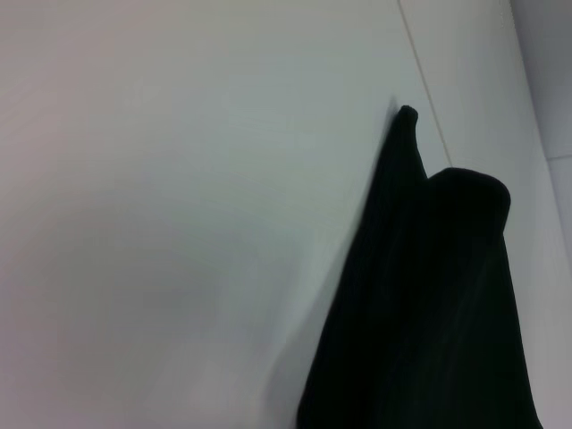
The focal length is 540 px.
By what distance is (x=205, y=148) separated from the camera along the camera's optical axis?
0.579 feet

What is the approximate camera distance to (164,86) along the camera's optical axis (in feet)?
0.537

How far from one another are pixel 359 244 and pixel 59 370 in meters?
0.175

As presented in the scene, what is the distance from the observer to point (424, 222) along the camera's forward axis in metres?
0.312

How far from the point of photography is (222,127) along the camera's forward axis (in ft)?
0.609

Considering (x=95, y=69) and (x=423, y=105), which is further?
(x=423, y=105)

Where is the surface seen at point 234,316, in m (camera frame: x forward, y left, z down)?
(0.179, 0.015, 0.033)

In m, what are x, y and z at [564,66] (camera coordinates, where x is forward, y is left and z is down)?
(0.887, -0.458, -0.244)

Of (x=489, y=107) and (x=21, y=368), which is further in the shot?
(x=489, y=107)

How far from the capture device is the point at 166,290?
0.506ft

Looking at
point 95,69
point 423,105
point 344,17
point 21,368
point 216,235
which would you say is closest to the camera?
point 21,368

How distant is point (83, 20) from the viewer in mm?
141

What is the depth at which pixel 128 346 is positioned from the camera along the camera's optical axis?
0.140m

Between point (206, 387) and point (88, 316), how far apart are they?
49 millimetres

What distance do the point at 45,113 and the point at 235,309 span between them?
8.6 centimetres

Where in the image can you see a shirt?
[429,305]

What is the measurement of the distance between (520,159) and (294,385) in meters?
0.653

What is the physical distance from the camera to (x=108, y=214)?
140 millimetres
